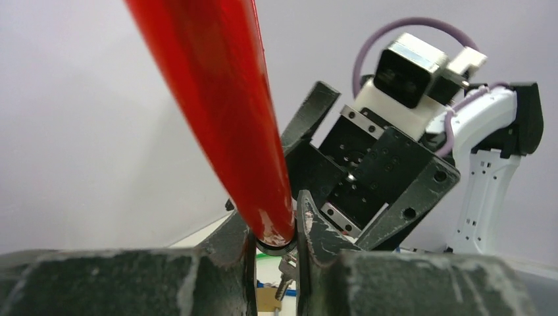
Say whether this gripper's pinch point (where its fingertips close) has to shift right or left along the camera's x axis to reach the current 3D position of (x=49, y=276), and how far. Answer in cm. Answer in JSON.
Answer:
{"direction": "left", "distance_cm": 2.5}

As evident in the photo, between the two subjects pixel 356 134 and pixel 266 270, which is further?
pixel 266 270

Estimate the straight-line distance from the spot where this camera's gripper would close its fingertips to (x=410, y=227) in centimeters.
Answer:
10.1

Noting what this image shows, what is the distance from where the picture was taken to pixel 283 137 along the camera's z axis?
220mm

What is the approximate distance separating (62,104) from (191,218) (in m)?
0.499

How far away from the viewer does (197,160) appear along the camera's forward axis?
952 mm

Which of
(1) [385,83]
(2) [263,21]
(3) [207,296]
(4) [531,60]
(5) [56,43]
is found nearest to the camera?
(3) [207,296]

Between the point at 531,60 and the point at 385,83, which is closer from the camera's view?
the point at 385,83

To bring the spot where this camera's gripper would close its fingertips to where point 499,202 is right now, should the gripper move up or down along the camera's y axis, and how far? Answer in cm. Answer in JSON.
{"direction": "down", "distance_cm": 5.6}

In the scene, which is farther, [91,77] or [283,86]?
[283,86]

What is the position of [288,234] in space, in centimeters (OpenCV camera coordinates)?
(0.2, 2.8, 10.4)

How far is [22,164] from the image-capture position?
569mm

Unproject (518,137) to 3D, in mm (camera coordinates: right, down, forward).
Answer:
(370, -34, 442)

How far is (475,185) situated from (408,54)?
40.7cm

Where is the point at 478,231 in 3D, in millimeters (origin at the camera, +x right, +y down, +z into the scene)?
(339, 126, 489)

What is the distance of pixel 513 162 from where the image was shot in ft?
1.523

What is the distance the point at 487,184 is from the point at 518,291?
55.1 cm

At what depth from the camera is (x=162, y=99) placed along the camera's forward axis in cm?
82.0

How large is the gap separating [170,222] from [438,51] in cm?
87.4

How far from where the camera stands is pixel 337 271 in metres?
0.041

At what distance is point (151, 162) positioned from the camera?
809 millimetres

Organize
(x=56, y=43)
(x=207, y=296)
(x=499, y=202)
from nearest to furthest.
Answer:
(x=207, y=296), (x=499, y=202), (x=56, y=43)

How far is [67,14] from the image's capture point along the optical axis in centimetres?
60.3

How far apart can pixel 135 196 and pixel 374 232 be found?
0.760m

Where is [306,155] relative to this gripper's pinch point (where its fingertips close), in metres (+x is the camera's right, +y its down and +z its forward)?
(0.022, -0.021, 0.094)

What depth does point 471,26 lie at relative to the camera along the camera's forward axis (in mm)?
693

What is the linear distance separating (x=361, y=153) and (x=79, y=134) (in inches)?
26.64
